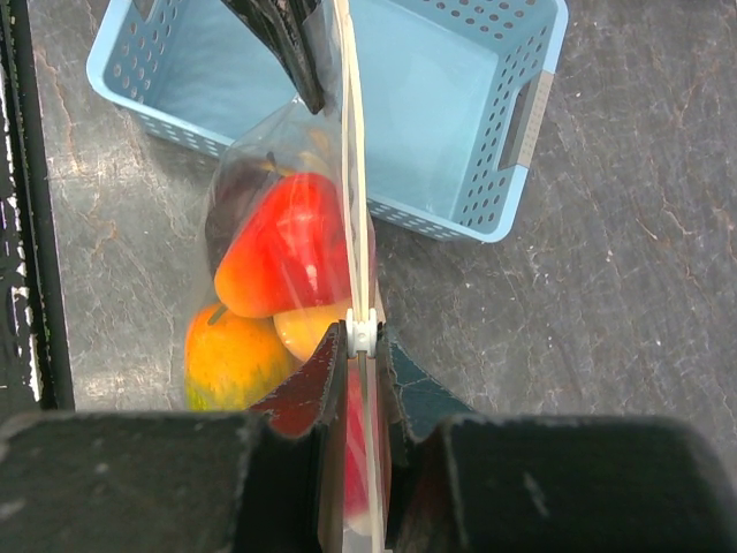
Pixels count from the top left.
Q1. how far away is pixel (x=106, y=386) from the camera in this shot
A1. 33.7 centimeters

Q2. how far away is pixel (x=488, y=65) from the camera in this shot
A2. 41.8 centimeters

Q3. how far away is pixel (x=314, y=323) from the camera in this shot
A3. 20.4 centimeters

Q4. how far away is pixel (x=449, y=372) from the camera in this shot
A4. 40.6 centimeters

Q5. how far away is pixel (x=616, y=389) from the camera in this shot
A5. 45.1 centimeters

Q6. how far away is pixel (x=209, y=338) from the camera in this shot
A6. 23.6 centimeters

